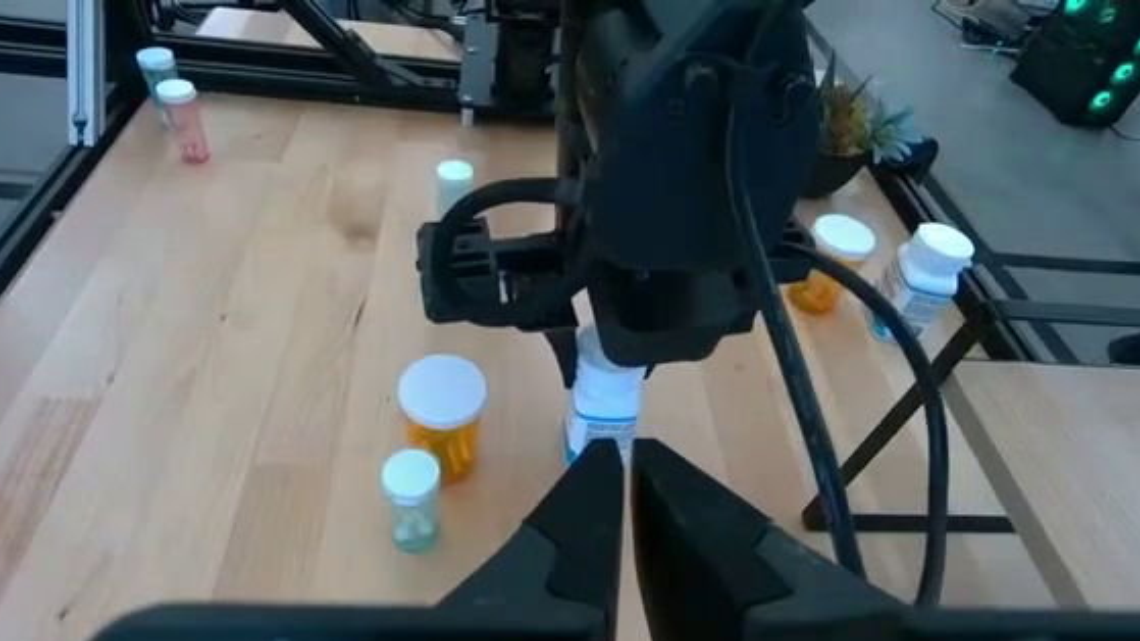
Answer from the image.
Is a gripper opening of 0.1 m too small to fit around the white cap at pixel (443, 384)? No.
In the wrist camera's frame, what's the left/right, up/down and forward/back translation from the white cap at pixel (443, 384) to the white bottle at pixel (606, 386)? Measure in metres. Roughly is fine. right 0.08, down 0.00, back 0.01
